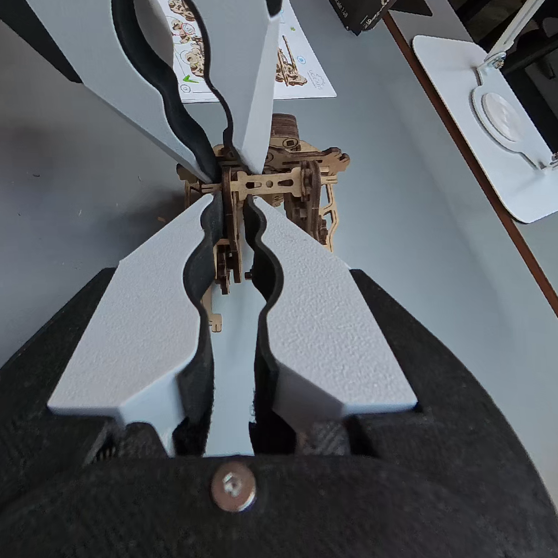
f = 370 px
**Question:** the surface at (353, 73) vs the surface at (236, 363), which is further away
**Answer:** The surface at (353, 73), I'd say.

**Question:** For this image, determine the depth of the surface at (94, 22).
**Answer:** 9.0 centimeters.

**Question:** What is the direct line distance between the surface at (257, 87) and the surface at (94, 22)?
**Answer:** About 4.9 centimeters, straight-line.

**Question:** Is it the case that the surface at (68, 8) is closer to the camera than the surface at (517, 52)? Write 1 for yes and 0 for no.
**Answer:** 1

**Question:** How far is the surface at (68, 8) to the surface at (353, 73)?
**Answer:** roughly 27.8 centimeters

